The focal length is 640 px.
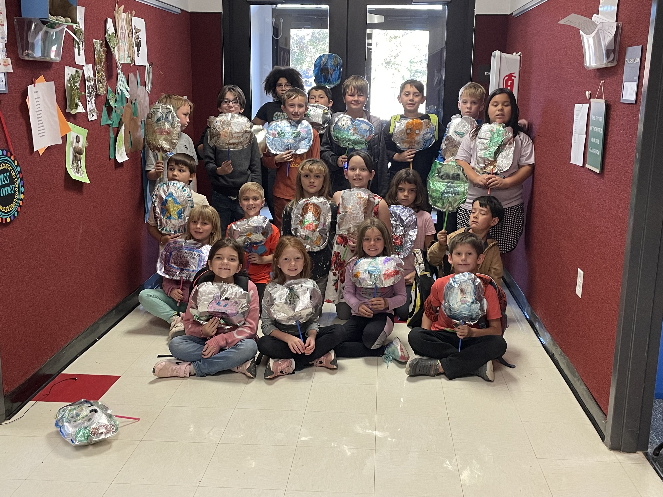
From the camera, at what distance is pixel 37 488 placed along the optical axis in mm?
2246

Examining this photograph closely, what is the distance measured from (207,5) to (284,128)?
181cm

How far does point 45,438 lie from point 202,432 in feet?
2.03

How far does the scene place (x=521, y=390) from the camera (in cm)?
302

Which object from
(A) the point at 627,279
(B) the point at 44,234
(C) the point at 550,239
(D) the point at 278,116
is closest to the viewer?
(A) the point at 627,279

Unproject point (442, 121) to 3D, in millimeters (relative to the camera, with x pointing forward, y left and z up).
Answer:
(5438, -943, 1075)

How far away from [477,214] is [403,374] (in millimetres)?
1085

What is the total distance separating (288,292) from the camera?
3156 millimetres

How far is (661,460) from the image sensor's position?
245 centimetres

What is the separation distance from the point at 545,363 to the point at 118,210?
8.58 feet

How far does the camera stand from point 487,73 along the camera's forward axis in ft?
17.1

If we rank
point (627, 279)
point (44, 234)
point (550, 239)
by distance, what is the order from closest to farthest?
point (627, 279) → point (44, 234) → point (550, 239)

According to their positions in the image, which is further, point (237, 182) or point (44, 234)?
point (237, 182)

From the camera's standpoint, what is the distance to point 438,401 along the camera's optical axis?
2.90 meters

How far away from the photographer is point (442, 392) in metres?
2.99

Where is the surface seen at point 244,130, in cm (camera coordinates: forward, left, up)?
(411, 56, 75)

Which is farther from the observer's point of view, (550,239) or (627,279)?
(550,239)

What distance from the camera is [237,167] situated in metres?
4.24

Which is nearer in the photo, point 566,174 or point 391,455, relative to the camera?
point 391,455

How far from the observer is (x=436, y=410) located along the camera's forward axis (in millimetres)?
2814

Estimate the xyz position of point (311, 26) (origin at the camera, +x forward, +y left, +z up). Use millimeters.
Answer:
(5391, 170, 1862)

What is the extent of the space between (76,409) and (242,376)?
821 mm

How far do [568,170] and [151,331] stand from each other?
8.11 feet
